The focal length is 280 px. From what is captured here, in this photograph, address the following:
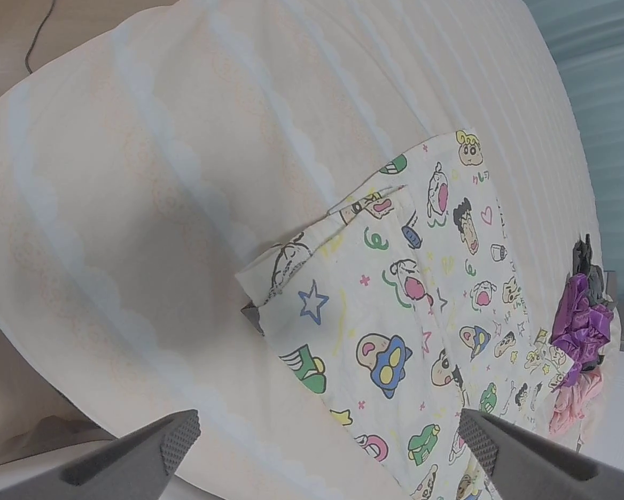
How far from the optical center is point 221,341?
15.3cm

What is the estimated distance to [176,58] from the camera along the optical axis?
0.150m

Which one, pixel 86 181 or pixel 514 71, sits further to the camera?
pixel 514 71

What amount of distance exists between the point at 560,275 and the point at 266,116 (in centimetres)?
68.1

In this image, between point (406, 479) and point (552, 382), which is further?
point (552, 382)

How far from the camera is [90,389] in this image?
118 millimetres

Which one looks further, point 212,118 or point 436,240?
point 436,240

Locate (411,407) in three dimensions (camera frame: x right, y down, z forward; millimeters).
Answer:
(85, 134, 206)

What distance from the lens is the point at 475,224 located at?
0.970ft

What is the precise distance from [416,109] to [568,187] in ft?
2.191

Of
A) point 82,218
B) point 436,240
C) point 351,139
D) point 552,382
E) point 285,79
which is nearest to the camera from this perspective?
point 82,218

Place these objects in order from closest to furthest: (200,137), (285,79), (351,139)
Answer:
(200,137), (285,79), (351,139)

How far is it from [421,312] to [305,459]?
0.478 ft

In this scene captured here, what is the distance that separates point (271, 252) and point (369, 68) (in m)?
0.204

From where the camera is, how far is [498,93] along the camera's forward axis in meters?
0.374

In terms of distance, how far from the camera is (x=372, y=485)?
0.197 m

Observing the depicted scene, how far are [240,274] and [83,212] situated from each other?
90 mm

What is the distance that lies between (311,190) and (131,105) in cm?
12.5

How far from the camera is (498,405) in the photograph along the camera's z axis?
0.315m

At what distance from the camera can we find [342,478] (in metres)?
0.184

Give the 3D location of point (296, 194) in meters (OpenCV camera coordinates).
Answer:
(-0.010, -0.037, 0.187)

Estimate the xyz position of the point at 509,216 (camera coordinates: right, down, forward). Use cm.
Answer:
(28.6, -5.5, 34.8)

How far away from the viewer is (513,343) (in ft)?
1.108
